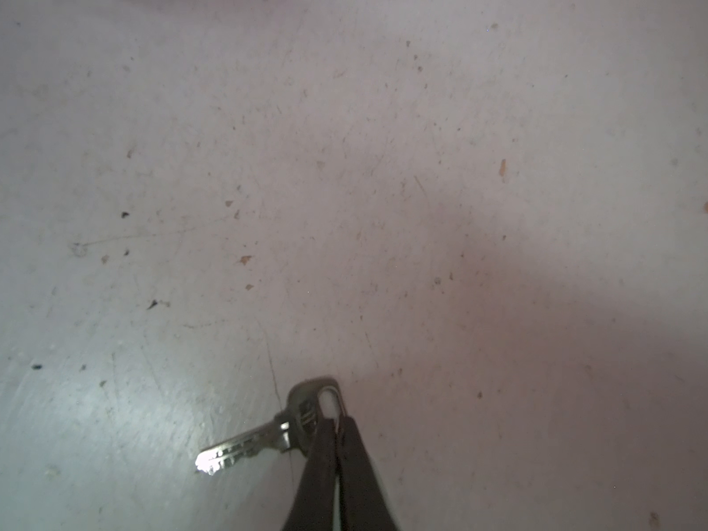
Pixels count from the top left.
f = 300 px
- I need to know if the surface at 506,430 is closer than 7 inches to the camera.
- Yes.
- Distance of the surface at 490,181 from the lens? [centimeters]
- 13.1 centimeters.
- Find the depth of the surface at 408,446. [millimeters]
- 114 millimeters.
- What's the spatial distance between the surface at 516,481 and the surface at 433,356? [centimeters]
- 5.7 centimeters.
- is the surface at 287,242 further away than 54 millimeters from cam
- Yes.
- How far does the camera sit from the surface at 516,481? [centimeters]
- 12.2 centimeters.
